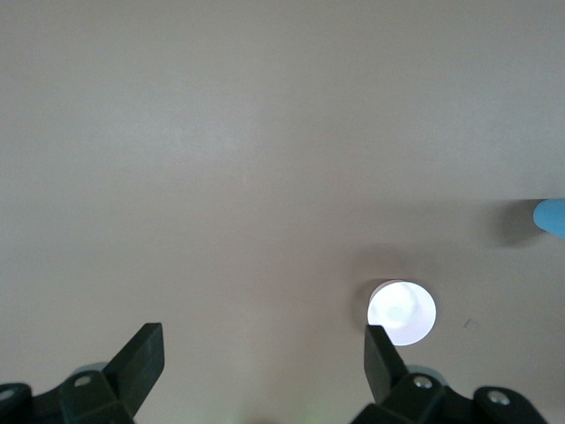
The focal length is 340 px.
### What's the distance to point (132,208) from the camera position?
64.0 cm

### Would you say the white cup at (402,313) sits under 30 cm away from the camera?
no

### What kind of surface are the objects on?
A smooth, plain greyish-beige surface

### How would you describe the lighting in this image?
Dim and soft, with faint reflections

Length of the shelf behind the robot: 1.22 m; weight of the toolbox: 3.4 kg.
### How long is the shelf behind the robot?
The shelf behind the robot is 1.22 m long.

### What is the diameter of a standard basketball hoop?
A standard basketball hoop is about 45 cm (18 inches) in diameter.

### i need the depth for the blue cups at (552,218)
55.7 cm

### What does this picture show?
Two black gripper fingers reach in from the bottom of the view, with a round white cup-like object near the right finger and part of a blue object at the right edge, all on a plain pale surface.

